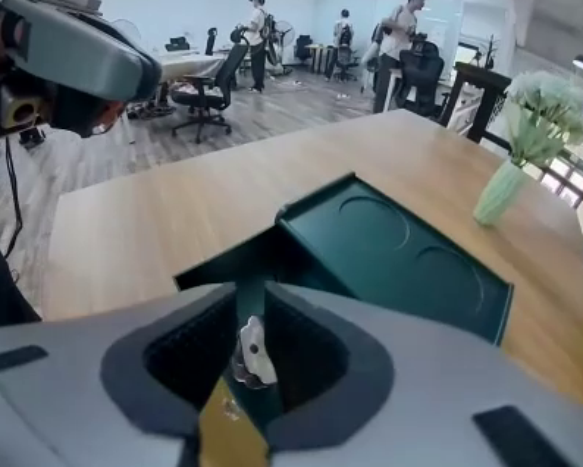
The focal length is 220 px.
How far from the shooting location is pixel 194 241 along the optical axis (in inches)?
11.33

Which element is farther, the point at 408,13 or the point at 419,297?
the point at 408,13

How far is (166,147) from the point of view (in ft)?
6.000

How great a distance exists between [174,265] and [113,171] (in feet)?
6.334

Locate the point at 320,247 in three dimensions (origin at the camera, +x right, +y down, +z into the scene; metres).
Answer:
(0.029, 0.014, 0.224)

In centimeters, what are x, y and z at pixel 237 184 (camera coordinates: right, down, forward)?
(-9.6, -8.6, 37.9)

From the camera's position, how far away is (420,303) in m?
0.195

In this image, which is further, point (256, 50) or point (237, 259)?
point (256, 50)

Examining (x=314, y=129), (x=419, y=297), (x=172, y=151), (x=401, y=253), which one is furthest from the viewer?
(x=172, y=151)

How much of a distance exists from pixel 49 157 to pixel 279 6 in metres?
5.714

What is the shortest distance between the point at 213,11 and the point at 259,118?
3453mm

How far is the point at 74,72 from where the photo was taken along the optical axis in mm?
51

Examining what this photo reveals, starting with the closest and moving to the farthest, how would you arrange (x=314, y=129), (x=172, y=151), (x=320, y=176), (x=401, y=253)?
1. (x=401, y=253)
2. (x=320, y=176)
3. (x=314, y=129)
4. (x=172, y=151)

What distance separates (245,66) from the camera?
3.622m

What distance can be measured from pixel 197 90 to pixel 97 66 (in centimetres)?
223.8

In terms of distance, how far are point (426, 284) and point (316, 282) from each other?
0.109 meters

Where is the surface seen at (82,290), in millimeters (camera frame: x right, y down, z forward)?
(-247, 87, 206)

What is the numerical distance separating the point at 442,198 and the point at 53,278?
667mm

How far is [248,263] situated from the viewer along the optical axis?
0.250m

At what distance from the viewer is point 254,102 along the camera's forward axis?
9.680 ft

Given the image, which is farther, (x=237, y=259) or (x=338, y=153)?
(x=338, y=153)

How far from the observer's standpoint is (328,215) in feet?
0.824

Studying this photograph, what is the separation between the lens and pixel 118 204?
0.302 meters
